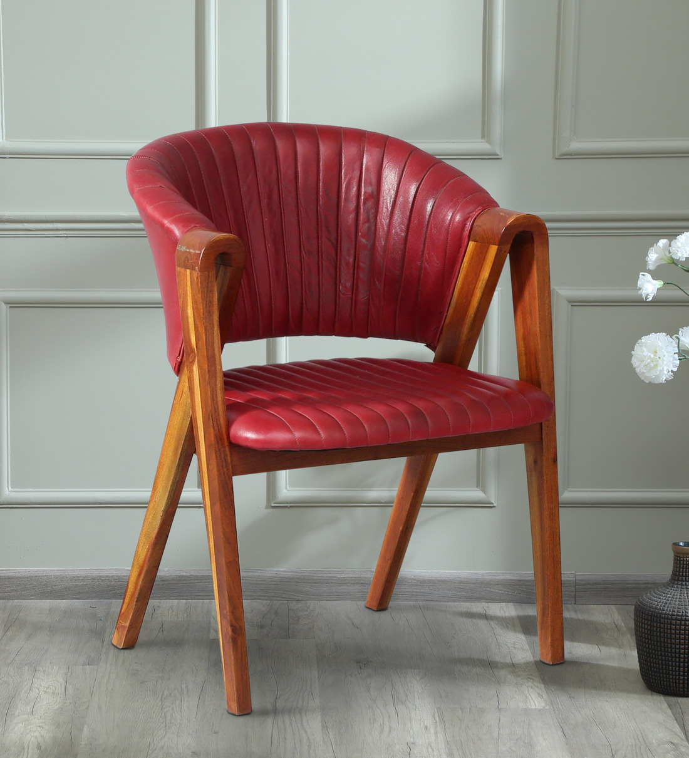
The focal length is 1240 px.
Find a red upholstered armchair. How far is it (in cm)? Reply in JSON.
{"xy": [345, 282], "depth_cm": 199.2}
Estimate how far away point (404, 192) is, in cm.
196.7
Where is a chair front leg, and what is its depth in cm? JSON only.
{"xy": [215, 440], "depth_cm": 165.1}
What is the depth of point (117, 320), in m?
2.165
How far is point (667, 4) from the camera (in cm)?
212.2
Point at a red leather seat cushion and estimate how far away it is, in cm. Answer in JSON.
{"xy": [371, 403], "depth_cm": 168.9}
